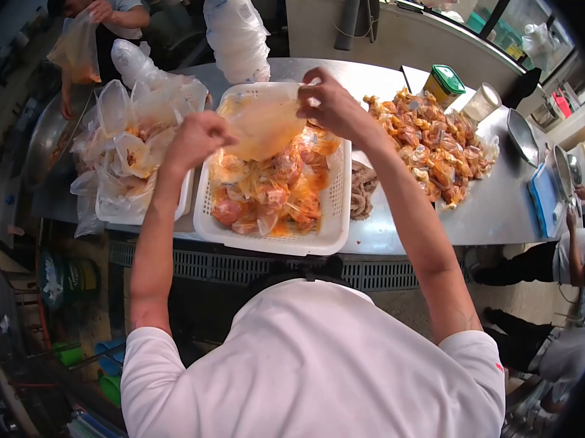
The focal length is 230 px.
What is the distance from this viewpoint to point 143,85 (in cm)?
46.5

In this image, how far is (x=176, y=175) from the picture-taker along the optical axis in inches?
10.95

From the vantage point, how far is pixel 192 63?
1.51 metres

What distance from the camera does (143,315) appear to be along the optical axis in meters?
0.25

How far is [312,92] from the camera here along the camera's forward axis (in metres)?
0.28

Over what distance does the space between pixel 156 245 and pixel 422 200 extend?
1.272 feet

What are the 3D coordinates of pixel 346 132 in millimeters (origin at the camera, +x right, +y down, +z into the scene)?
(73, -114, 276)

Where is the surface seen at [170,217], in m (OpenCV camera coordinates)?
(-0.186, -0.002, 0.306)

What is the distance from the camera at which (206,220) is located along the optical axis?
498 mm

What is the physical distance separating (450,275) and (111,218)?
2.533 feet

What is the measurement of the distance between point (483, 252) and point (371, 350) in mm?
1879

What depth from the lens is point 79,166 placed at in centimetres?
57.4

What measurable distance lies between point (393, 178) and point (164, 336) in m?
0.37

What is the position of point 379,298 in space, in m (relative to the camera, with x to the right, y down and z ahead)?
(0.631, 0.570, 1.458)

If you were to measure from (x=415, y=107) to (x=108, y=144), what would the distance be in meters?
0.97

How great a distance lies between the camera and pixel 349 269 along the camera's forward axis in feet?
4.80

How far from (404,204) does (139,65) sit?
0.88 meters

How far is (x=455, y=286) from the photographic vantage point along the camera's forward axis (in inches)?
9.37
